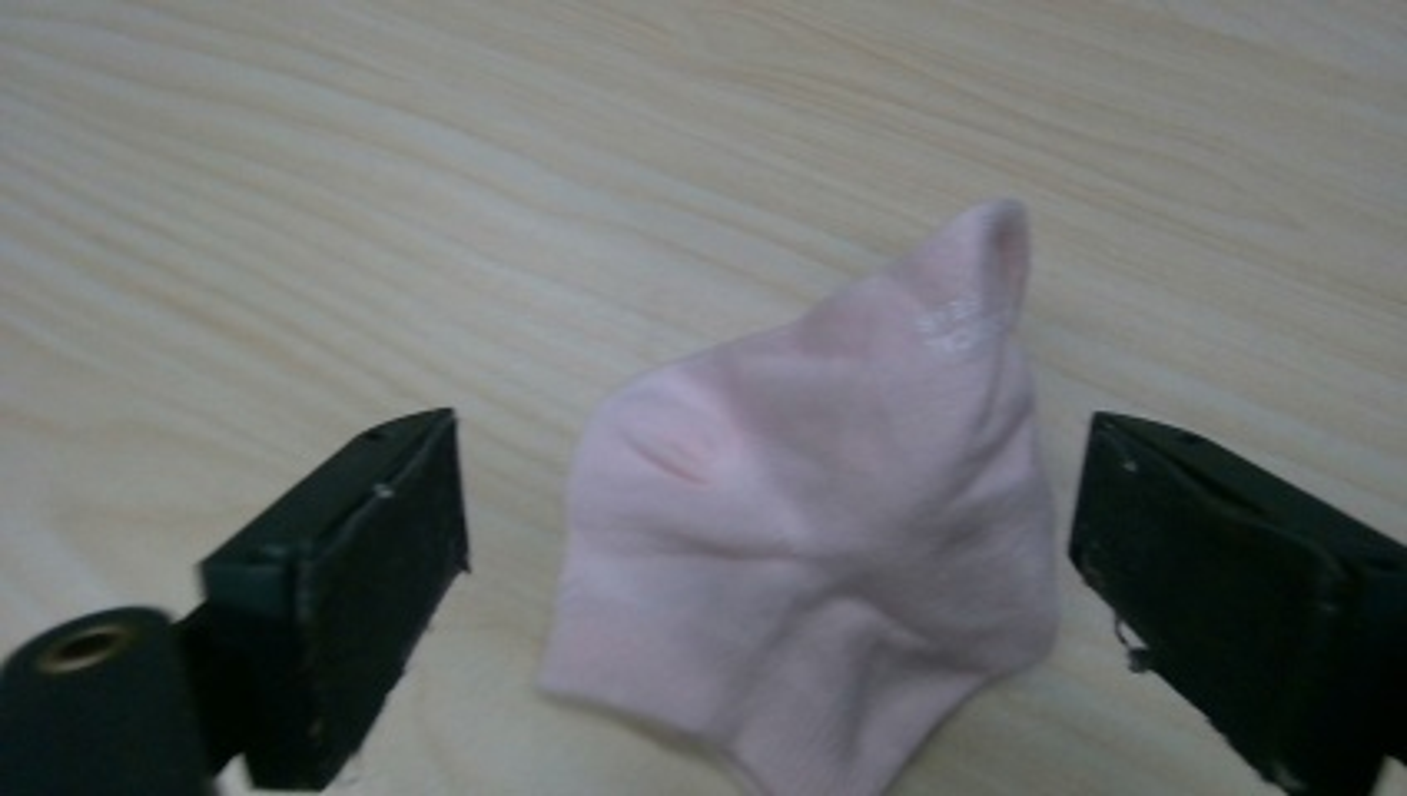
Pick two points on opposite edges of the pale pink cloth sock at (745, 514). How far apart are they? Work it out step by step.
Physical span ~ 9.3 cm
Endpoints: (572, 529), (1048, 488)
Span in pixels = sqrt((1048 - 572)**2 + (529 - 488)**2) = 478 px
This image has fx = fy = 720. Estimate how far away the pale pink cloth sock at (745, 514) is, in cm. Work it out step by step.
Depth = focal length * physical span / span in pixels = 720 * 9.3 / 478 = 14.0 cm
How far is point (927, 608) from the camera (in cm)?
13.3
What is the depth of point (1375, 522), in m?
0.139
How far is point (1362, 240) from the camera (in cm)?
16.3
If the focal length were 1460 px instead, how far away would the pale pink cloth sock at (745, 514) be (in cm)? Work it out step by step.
Depth = focal length * physical span / span in pixels = 1460 * 9.3 / 478 = 28.4 cm
